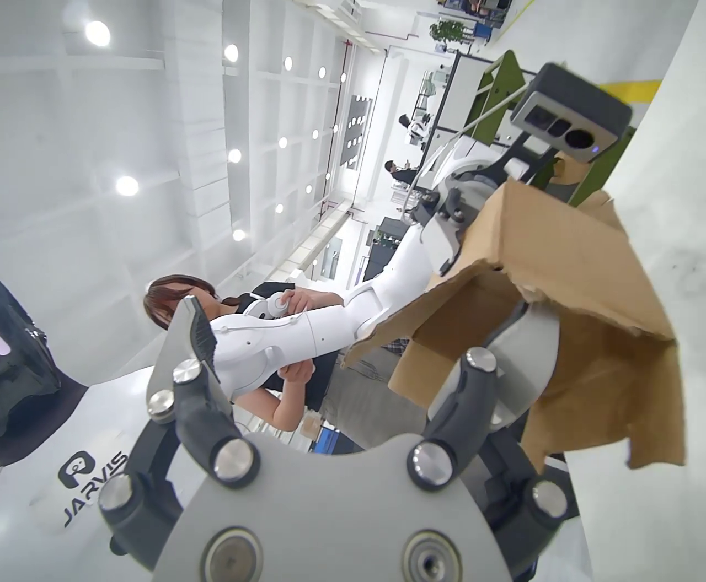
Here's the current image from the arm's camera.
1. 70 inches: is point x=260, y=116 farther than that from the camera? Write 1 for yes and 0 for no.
1
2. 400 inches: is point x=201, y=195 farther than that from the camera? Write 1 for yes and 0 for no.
0
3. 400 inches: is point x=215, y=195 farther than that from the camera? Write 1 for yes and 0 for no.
0
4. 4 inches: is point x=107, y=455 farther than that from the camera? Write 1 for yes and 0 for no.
1
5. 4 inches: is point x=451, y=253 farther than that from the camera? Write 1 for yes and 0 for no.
1
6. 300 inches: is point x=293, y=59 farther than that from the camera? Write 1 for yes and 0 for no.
0
